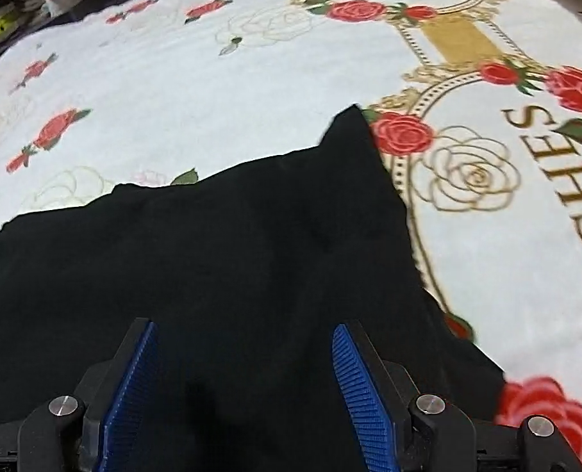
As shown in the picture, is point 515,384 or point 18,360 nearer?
point 18,360

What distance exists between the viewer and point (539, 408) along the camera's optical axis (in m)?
0.183

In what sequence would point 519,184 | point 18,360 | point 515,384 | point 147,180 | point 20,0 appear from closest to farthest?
point 18,360 < point 515,384 < point 519,184 < point 147,180 < point 20,0

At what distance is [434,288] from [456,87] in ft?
0.809

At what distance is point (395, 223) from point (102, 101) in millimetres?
549

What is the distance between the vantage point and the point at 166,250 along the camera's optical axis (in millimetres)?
193

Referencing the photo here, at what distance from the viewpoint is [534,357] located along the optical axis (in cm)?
20.2

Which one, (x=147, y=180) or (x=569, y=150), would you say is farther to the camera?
(x=147, y=180)

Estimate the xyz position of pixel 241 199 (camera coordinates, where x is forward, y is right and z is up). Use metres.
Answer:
(0.203, -0.025, 0.019)

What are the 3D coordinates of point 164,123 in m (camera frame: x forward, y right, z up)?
(0.457, -0.155, 0.141)

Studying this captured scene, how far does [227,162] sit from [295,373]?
27.6cm

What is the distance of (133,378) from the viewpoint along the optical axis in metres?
0.086

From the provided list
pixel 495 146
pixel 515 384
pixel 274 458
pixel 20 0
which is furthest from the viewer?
pixel 20 0

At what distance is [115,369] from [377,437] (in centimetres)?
6.3

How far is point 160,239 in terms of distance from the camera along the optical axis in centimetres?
19.8

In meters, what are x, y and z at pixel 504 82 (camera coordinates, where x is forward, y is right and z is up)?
(0.370, 0.243, 0.167)

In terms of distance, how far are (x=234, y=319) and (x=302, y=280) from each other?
0.112 feet

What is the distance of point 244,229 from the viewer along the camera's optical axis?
191mm

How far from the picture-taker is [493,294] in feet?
0.774

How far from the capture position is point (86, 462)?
58 mm

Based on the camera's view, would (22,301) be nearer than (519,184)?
Yes

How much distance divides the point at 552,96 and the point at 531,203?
0.171m

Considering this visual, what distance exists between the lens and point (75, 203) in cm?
40.6
